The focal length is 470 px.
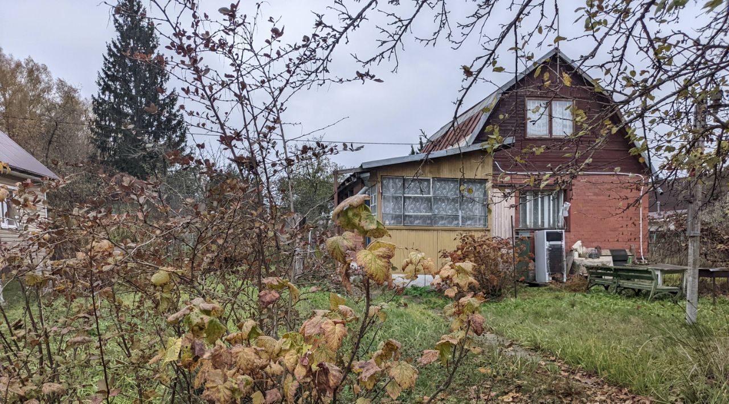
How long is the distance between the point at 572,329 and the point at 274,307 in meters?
4.83

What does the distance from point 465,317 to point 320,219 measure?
1.74 metres

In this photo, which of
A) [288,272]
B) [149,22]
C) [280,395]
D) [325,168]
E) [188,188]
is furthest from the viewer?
[325,168]

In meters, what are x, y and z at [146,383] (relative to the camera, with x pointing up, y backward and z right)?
(-1.17, -3.04, -1.41)

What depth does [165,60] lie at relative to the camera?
2900 mm

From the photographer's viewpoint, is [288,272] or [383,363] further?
[288,272]

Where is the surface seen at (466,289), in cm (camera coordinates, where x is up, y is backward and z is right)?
(-45, -240, 52)

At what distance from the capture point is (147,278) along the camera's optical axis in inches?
128

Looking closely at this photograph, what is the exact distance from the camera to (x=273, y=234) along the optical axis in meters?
2.82

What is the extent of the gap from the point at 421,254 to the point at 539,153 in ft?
4.96

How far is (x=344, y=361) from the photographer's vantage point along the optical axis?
8.50 ft

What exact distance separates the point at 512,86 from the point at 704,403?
9.46ft

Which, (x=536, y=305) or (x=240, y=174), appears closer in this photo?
(x=240, y=174)

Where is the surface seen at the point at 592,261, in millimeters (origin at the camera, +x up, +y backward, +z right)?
(-1582, -12492, 6046)

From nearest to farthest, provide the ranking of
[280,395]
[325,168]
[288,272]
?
[280,395]
[288,272]
[325,168]

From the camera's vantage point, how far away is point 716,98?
386 cm

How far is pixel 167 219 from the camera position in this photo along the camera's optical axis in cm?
373

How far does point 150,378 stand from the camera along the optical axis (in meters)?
3.06

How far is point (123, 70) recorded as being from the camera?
95.9 feet

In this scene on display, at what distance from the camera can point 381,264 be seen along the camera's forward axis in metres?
1.73

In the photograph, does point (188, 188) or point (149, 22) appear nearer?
point (149, 22)

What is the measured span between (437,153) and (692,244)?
6.47m

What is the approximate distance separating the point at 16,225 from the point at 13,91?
24.0m
